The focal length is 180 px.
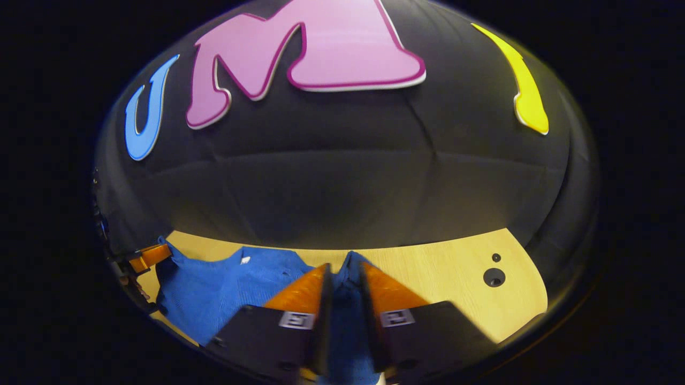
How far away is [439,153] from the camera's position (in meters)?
0.193

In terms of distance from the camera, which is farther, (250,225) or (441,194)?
(250,225)

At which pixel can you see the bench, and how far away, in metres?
(455, 277), 0.227 metres

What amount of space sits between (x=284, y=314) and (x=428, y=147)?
0.232 metres

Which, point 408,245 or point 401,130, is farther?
point 408,245

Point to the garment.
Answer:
(214, 293)

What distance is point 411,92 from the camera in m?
0.147

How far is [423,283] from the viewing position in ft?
0.769

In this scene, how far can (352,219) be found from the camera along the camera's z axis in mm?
278

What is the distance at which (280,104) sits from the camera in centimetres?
16.6

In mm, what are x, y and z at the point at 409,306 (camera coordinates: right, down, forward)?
(36, 68, 70)

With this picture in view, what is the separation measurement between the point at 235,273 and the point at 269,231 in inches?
4.89

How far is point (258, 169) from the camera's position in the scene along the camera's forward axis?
0.226 m

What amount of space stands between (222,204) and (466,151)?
42.9cm

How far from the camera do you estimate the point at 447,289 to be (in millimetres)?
209

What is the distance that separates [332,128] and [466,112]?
0.575ft

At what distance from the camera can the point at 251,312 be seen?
0.058 metres

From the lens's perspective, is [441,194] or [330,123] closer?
[330,123]

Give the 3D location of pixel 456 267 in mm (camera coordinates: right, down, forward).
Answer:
(215, 153, 247)
